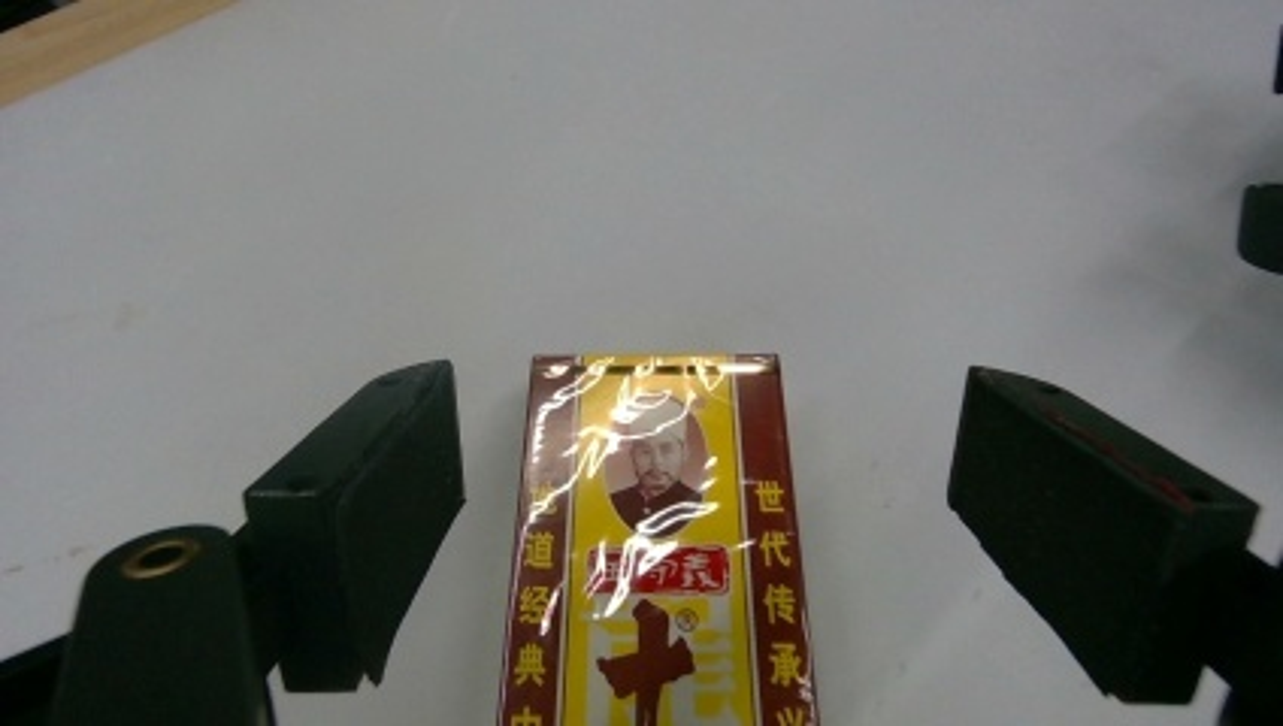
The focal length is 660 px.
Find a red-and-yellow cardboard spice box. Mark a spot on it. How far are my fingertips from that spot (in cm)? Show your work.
Where the fingertips would meet: pixel (697, 407), depth ≈ 11.4 cm
Red-and-yellow cardboard spice box: pixel (658, 600), depth ≈ 12.7 cm
Forward = object depth - fingertip depth = 12.7 - 11.4 = 1.3 cm
Right of the fingertips ≈ -0.6 cm
Down from the fingertips ≈ 3.8 cm
Total distance = √(forward² + right² + down²) = √(1.3² + (-0.6)² + 3.8²) = 4.1 cm
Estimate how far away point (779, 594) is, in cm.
12.7
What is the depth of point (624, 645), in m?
0.123
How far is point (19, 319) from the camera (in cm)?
19.2
